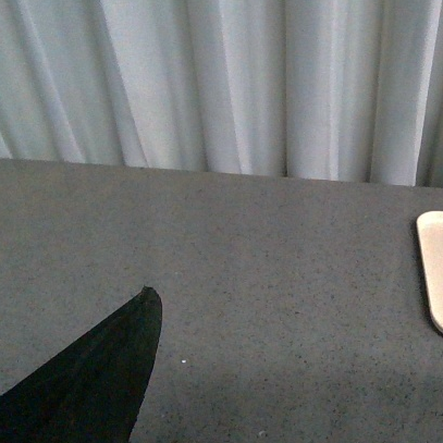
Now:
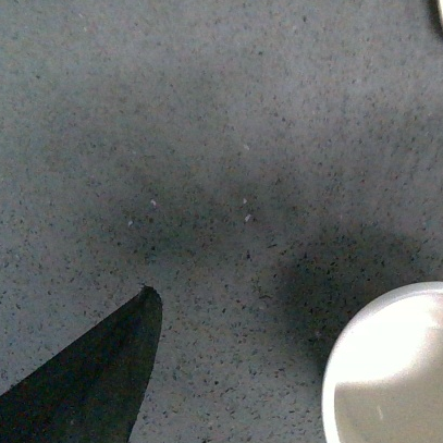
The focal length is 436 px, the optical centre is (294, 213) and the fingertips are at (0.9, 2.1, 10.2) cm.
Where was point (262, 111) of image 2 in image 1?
[290, 352]
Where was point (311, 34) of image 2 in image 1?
[336, 307]
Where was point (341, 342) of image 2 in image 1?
out of view
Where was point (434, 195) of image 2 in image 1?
out of view
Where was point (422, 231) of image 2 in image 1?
out of view
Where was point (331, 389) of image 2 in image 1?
out of view
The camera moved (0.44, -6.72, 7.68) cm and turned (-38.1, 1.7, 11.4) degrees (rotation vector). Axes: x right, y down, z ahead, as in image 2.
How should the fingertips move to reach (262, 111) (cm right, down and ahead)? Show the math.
In image 1: (290, 352)
Lens distortion: small
Corrected for the turn = (290, 352) rotated by (38.1, -1.7, -11.4) degrees = (274, 52)
Parallax in y = 52 - 111 = -59 px
Pixels from centre = 52 - 213 = -161 px
Depth = (focal length · move down - pixels from centre · move ahead) / parallax = (436 · (-6.72) - (-161) · 7.68) / (-59) = (-2929.92 - (-1236.48)) / (-59) = -1693.44 / (-59) = 28.7 cm
Right of the camera = (x - centre x) · depth / focal length = (262 - 294) · 28.7 / 436 = -2.1 cm
Down from the camera = (y - centre y) · depth / focal length = (111 - 213) · 28.7 / 436 = -6.7 cm
Offset = (right, down, depth) - fingertips = (-2.1, -6.7, 28.7) - (0.9, 2.1, 10.2) = (-3.0, -8.8, 18.5) cm
Between the fingers? no
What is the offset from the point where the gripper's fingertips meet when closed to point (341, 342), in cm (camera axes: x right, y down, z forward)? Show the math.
In image 1: out of view, so can't triangulate
Depth by eye ≈ 16.3 cm
Right of the camera = (x - centre x) · depth / focal length = (341 - 294) · 16.3 / 436 = 1.8 cm
Down from the camera = (y - centre y) · depth / focal length = (342 - 213) · 16.3 / 436 = 4.8 cm
Offset = (right, down, depth) - fingertips = (1.8, 4.8, 16.3) - (0.9, 2.1, 10.2) = (0.9, 2.7, 6.1) cm
Between the fingers? no
